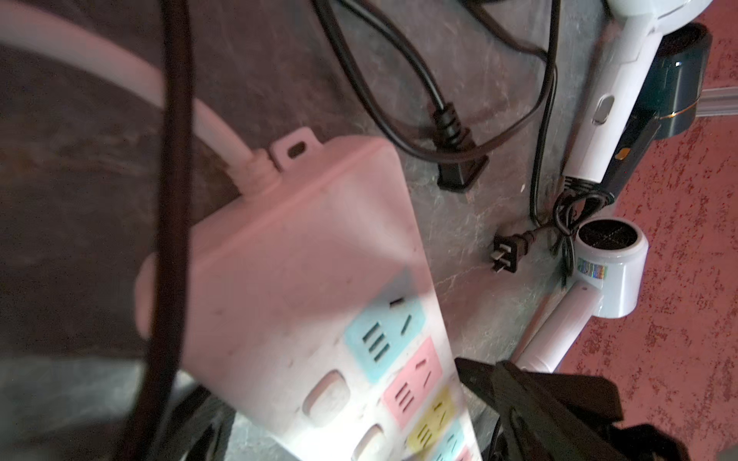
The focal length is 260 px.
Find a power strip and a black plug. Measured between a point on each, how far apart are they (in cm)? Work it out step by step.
Power strip: pixel (316, 340), depth ≈ 7.8 cm
Black plug: pixel (511, 247), depth ≈ 20.0 cm
Difference in the image plane ≈ 12.8 cm
Depth difference = 20.0 - 7.8 = 12.2 cm
Total distance = sqrt(difference in the image plane^2 + depth difference^2) = sqrt(12.8^2 + 12.2^2) = 17.7 cm
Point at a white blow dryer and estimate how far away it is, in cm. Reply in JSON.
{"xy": [649, 18], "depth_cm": 21.6}
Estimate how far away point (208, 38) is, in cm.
7.1
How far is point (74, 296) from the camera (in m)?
0.066
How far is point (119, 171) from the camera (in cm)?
6.6
